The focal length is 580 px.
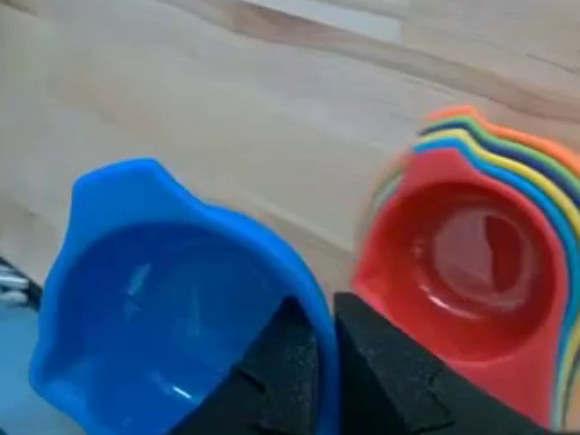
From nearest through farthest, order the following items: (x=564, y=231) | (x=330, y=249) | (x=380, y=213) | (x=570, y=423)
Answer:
1. (x=564, y=231)
2. (x=380, y=213)
3. (x=570, y=423)
4. (x=330, y=249)

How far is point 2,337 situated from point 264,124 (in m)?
0.314

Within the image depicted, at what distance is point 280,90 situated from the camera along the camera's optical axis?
0.922 ft

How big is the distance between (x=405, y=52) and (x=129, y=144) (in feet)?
0.577

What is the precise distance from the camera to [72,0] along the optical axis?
0.350 m

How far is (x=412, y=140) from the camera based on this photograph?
0.250 m

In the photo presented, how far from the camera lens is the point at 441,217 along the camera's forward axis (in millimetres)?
187

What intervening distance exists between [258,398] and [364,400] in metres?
0.016

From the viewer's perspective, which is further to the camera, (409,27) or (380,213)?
(409,27)

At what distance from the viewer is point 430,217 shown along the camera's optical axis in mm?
187

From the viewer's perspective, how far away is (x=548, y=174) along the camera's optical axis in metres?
0.169

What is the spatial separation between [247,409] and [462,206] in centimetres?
13.4

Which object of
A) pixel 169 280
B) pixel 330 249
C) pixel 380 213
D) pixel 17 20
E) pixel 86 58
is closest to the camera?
pixel 169 280

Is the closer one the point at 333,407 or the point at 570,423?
the point at 333,407

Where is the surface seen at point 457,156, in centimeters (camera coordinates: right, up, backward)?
(5.0, 1.8, -17.5)

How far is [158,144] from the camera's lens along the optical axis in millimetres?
330

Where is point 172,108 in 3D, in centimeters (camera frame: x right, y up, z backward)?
(-6.5, 6.1, -32.0)

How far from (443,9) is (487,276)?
0.367 feet

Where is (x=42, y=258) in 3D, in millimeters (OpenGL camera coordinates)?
(-179, -30, -411)

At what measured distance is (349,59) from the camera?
0.259 m

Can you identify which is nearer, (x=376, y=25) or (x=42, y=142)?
(x=376, y=25)

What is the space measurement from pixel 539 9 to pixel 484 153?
0.079 metres

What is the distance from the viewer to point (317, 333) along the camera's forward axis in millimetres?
89
